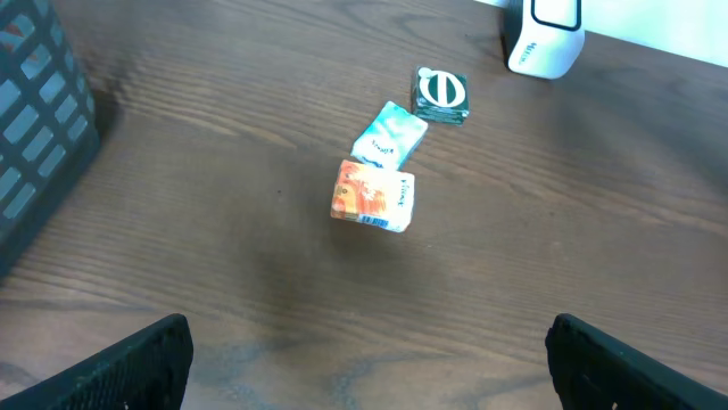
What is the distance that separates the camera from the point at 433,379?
1.011 feet

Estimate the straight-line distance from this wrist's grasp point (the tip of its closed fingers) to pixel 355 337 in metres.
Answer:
0.230

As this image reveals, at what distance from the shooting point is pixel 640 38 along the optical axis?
0.600m

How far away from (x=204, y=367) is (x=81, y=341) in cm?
9.2

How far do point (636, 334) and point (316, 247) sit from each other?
32.7 centimetres

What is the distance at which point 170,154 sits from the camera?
13.95 inches

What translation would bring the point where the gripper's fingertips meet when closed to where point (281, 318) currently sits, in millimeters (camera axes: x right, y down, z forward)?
(-70, 60, 212)

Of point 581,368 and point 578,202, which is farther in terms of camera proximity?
point 578,202

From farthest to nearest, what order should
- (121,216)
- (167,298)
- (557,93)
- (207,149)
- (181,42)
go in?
(557,93), (181,42), (207,149), (121,216), (167,298)

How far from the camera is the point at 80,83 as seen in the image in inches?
10.99

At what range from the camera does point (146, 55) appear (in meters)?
0.403

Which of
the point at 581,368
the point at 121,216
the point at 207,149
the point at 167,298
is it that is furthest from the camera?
the point at 207,149

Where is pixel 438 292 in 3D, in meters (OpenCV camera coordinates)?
(0.066, 0.080, 0.344)

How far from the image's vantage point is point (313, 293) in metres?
0.321

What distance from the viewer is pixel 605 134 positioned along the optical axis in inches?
19.21

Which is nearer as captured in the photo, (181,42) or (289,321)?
(289,321)

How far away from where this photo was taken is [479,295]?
351 mm

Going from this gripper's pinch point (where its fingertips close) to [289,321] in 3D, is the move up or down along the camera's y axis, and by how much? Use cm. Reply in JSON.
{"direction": "down", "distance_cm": 6.3}

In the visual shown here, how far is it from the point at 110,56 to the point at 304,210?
10.77 inches

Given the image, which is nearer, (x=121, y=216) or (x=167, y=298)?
(x=167, y=298)

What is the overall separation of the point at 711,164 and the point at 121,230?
71.3cm

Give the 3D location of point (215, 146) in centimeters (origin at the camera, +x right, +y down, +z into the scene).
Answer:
(-15.1, -5.9, 36.8)

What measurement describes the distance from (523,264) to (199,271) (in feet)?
1.010

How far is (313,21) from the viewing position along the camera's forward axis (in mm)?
480

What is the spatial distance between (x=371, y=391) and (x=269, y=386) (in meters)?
0.081

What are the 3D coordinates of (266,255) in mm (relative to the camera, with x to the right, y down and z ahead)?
(-89, 44, 328)

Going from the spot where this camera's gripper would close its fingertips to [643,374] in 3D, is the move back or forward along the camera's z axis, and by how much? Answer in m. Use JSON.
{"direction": "back", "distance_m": 0.031}
